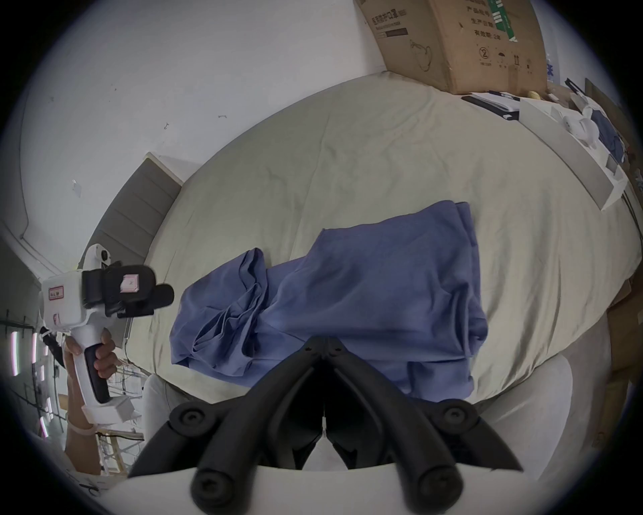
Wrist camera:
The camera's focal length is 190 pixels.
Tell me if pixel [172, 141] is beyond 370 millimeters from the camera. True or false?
true
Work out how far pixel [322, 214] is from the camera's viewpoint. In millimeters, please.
about 272 millimeters
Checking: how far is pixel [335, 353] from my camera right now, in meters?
about 0.080 meters
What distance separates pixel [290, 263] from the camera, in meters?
about 0.241 meters
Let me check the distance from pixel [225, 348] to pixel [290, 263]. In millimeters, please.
about 142 millimeters
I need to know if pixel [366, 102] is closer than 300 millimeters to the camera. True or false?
false
